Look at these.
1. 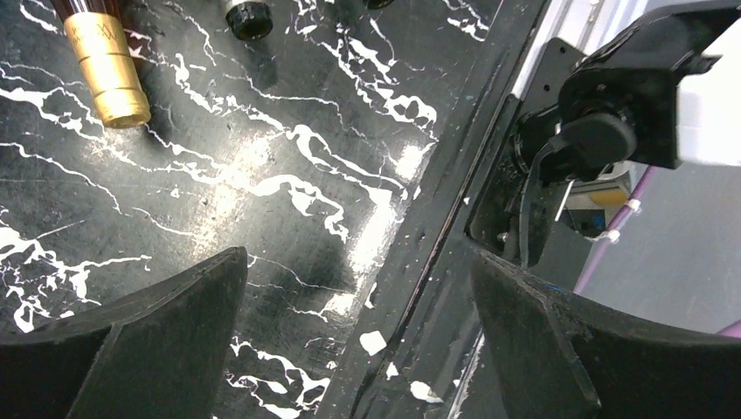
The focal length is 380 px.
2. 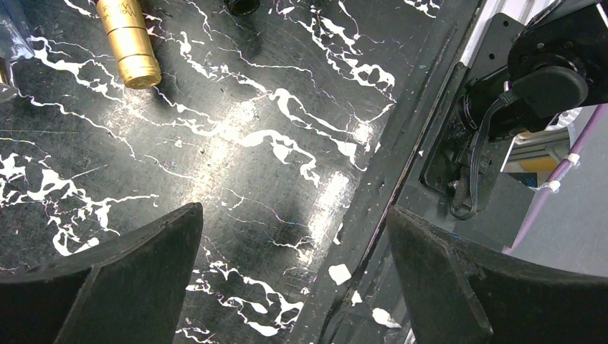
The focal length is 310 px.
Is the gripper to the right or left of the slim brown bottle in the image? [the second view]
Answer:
right
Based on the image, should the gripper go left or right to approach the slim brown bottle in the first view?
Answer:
left
